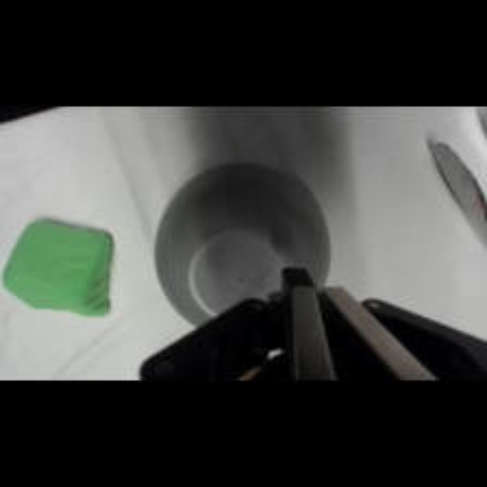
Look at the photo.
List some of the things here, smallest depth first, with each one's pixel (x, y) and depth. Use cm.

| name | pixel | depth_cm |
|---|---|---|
| gray bowl | [227, 238] | 19.8 |
| green fabric cube | [53, 266] | 24.0 |

